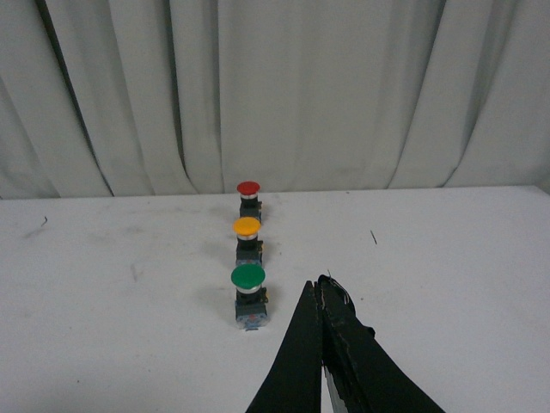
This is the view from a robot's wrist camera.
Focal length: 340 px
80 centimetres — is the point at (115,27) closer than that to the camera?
yes
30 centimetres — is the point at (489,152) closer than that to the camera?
no
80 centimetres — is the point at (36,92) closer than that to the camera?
yes
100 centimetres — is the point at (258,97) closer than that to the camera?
yes
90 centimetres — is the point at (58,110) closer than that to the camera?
yes
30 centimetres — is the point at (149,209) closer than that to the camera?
no
